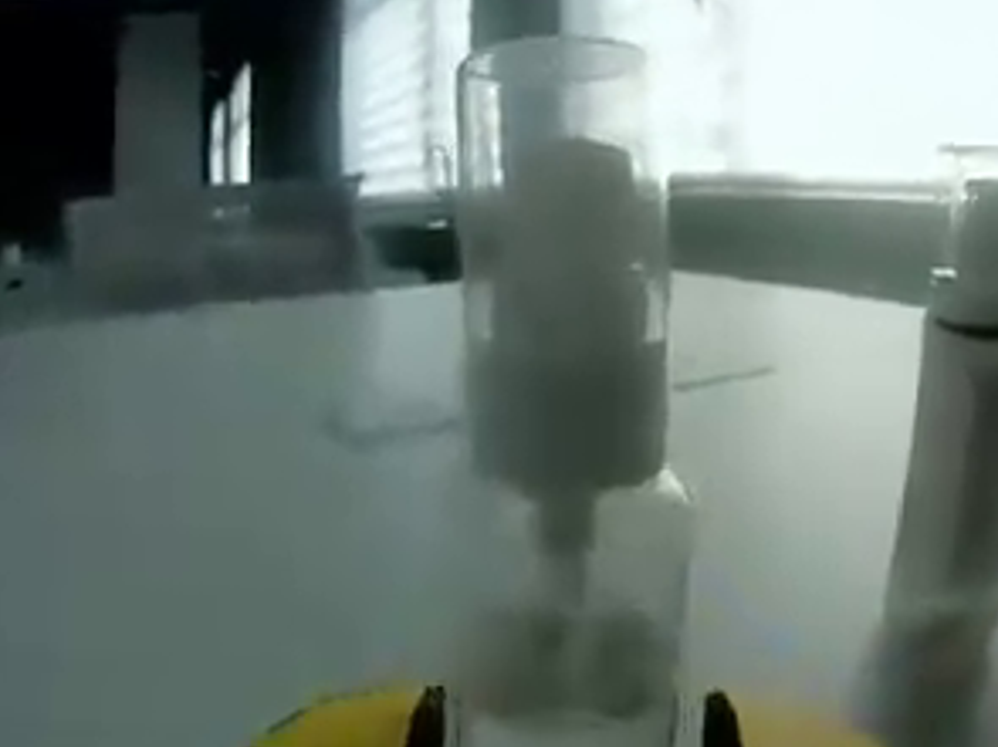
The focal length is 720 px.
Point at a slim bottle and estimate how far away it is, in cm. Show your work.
Pixel: (576, 549)
Edges: (467, 476), (674, 479)
Size in the image = sqrt((674 - 467)**2 + (479 - 476)**2) = 207 px
True size ~ 2.6 cm
Depth = focal length * true size / size in the image = 720 * 2.6 / 207 = 9.0 cm
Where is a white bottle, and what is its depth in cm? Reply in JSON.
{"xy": [989, 305], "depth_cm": 13.5}
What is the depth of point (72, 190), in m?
3.54
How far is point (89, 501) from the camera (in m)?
0.24
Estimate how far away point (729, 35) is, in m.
1.64
